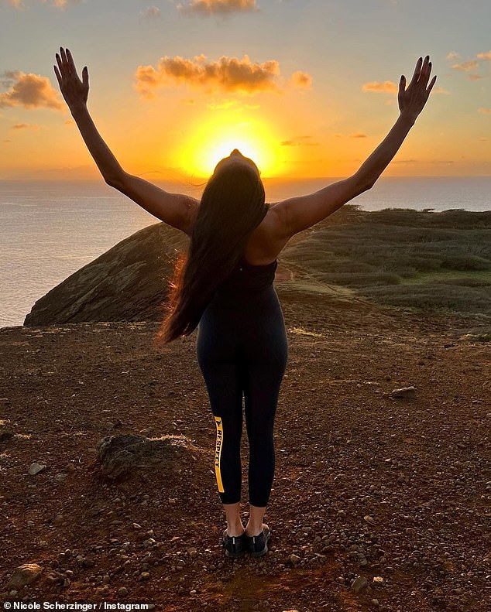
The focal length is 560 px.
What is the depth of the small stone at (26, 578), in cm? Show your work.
Edges: (6, 584), (42, 567)
Real size: about 26.7 cm
Apparent size = sqrt((42 - 6)^2 + (584 - 567)^2) = 40 px
Distance = focal length * real size / apparent size = 560 * 26.7 / 40 = 373.8 cm
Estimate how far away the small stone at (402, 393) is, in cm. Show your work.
Edges: (389, 395), (416, 391)
Real size: about 36.7 cm
Apparent size = sqrt((416 - 389)^2 + (395 - 391)^2) = 27 px
Distance = focal length * real size / apparent size = 560 * 36.7 / 27 = 761.2 cm
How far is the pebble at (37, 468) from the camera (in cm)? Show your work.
Edges: (28, 474), (44, 464)
Real size: about 18.5 cm
Apparent size = sqrt((44 - 28)^2 + (474 - 464)^2) = 19 px
Distance = focal length * real size / apparent size = 560 * 18.5 / 19 = 545.3 cm
